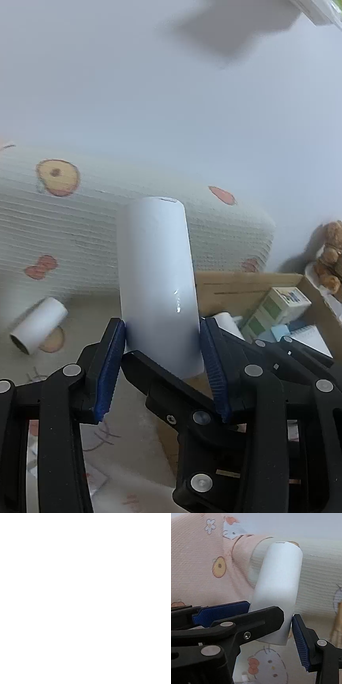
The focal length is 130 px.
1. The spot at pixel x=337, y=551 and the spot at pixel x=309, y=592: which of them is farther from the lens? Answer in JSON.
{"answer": "spot at pixel x=309, y=592"}
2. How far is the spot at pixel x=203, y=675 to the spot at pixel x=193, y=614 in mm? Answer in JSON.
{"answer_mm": 70}
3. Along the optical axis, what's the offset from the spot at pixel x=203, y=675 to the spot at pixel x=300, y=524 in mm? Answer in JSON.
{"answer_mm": 291}
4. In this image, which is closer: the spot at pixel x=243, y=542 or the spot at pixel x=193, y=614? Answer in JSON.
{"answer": "spot at pixel x=193, y=614"}
